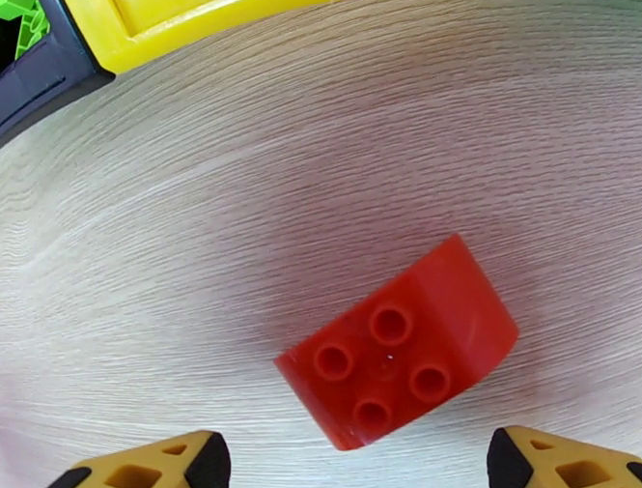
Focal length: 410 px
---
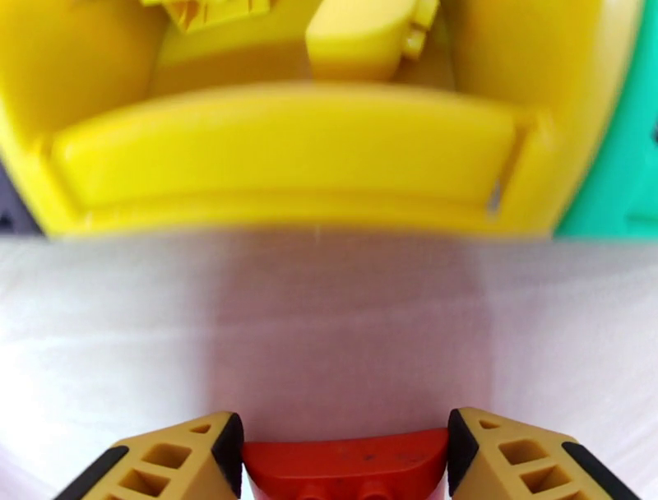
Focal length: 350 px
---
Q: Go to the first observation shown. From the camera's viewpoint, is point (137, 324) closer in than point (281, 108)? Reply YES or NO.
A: NO.
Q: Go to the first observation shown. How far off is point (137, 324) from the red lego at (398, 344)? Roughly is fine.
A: Straight-line distance, the red lego at (398, 344) to point (137, 324): 0.10 m.
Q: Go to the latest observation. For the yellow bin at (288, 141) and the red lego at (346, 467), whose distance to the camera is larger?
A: Out of the yellow bin at (288, 141) and the red lego at (346, 467), the one further from the camera is the red lego.
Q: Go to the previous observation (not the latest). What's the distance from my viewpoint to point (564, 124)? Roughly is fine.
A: Along the camera's viewing axis, point (564, 124) is 0.09 m out.
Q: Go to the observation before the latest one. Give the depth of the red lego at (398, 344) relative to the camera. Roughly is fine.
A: Judging by eye, the red lego at (398, 344) is 0.08 m from the camera.
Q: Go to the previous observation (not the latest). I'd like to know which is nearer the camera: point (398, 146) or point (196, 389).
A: Looking at point (398, 146) and point (196, 389), what sits nearer the lens is point (398, 146).
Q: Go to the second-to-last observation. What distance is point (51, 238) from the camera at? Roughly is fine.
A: Looking through the camera, point (51, 238) is about 0.15 m away.
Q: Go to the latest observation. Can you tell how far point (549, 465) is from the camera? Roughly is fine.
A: Judging by eye, point (549, 465) is 0.05 m from the camera.
